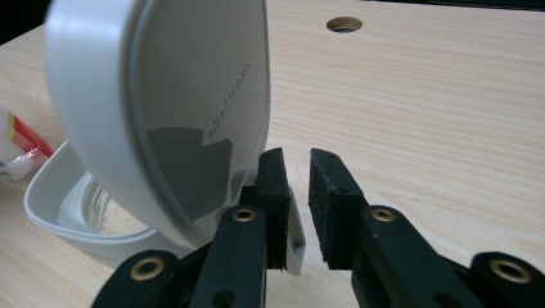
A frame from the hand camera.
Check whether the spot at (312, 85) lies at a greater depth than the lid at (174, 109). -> Yep
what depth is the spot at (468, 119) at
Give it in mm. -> 246 mm
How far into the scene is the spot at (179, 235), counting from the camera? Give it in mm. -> 73 mm
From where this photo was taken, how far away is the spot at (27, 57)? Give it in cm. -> 43.7 cm
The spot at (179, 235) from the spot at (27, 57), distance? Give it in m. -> 0.541 m
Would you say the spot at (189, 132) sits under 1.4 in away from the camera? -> Nope
